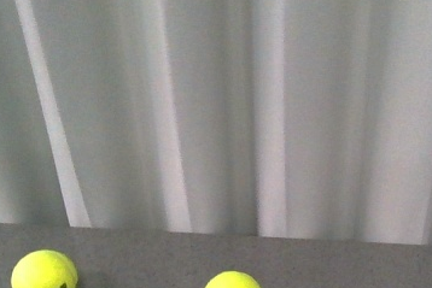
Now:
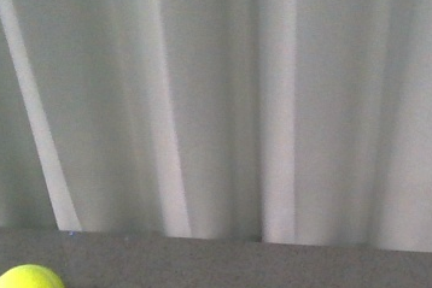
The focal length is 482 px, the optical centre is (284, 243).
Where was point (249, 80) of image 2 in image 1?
[244, 86]
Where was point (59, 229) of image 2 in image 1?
[70, 225]
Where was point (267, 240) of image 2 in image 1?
[261, 234]
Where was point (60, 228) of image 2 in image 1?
[71, 224]
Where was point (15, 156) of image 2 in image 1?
[31, 157]
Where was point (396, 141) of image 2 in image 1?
[377, 141]
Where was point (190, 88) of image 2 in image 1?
[190, 93]
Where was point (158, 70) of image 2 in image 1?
[162, 77]
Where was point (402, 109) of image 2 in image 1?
[382, 111]
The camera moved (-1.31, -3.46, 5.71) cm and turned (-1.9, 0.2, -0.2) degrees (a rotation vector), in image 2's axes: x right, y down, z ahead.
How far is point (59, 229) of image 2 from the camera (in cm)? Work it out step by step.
Same point in image 1: (70, 225)
Lens distortion: small
With the camera's turn undone = (70, 225) rotated by (1.9, -0.2, 0.2) degrees = (68, 208)
Shift in y = 208 - 229 = -21 px
Pixels from centre = 208 - 243 = -35 px
Depth = (focal length × move down - pixels from centre × move ahead) / shift = (482 × (-3.46) - (-35) × 5.71) / (-21) = (-1667.72 - (-199.85)) / (-21) = -1467.87 / (-21) = 69.9 cm
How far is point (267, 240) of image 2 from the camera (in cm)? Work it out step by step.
Same point in image 1: (261, 234)
Lens distortion: small
With the camera's turn undone = (261, 234) rotated by (1.9, -0.2, 0.2) degrees = (259, 218)
Shift in y = 218 - 240 = -22 px
Pixels from centre = 218 - 243 = -25 px
Depth = (focal length × move down - pixels from centre × move ahead) / shift = (482 × (-3.46) - (-25) × 5.71) / (-22) = (-1667.72 - (-142.75)) / (-22) = -1524.97 / (-22) = 69.3 cm
